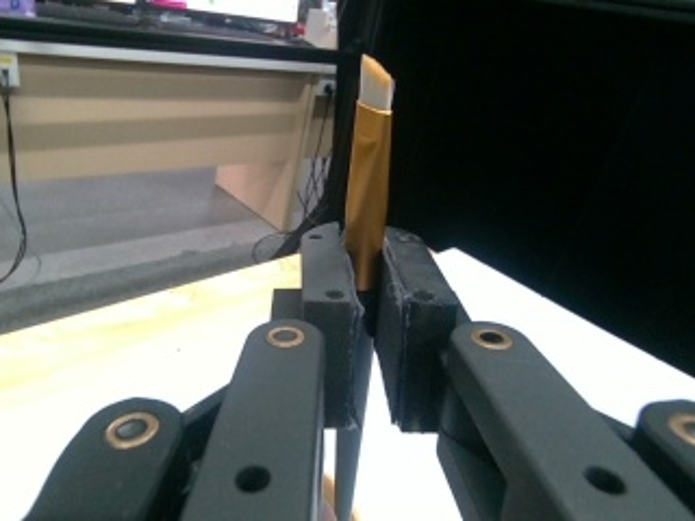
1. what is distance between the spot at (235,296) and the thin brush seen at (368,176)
About 39.2 cm
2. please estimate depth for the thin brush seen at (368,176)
About 9.6 cm
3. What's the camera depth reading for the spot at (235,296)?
About 46.6 cm
